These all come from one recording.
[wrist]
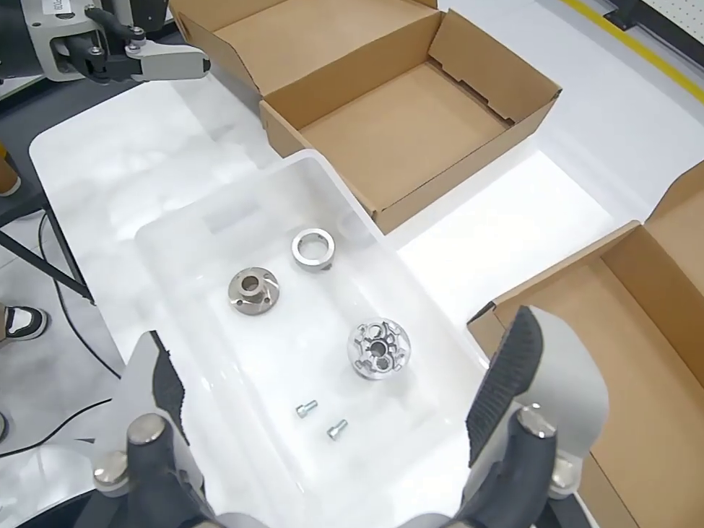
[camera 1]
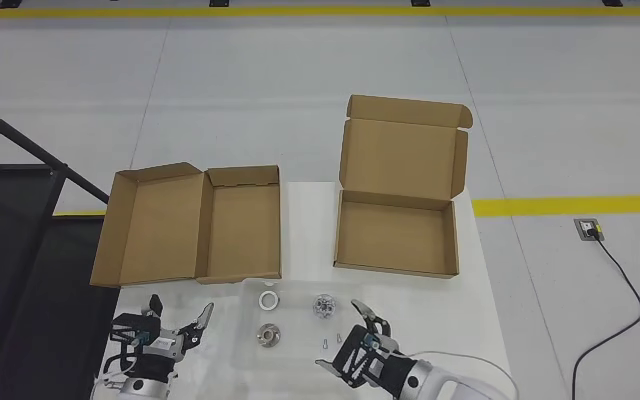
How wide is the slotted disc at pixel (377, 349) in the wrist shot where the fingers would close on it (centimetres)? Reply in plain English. Maybe 6.1cm.
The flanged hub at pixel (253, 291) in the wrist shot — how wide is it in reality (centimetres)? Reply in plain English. 5.5cm wide.
